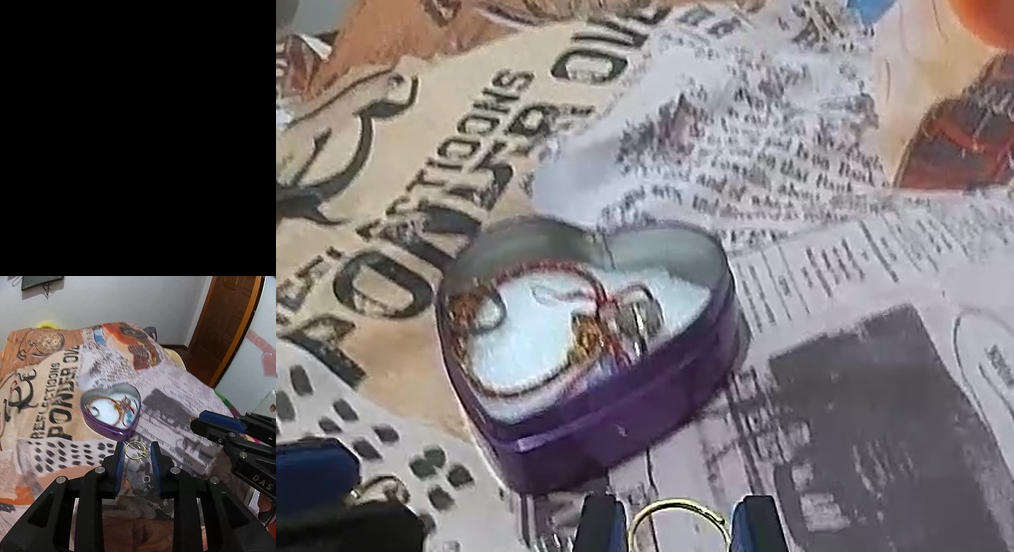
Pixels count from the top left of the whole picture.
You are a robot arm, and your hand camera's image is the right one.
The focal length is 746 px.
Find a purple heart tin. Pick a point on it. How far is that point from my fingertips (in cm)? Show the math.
Where the fingertips would meet: at (672, 543), depth ≈ 12.9 cm
Purple heart tin: at (613, 428), depth ≈ 21.7 cm
Ahead = object depth − fingertip depth = 21.7 − 12.9 = 8.8 cm
Right of the fingertips ≈ -1.6 cm
Down from the fingertips ≈ -1.0 cm
Distance = √(ahead² + right² + down²) = √(8.8² + (-1.6)² + (-1.0)²) = 9.0 cm
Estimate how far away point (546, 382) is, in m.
0.225
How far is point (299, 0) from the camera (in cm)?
151.2
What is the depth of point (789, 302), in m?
0.264
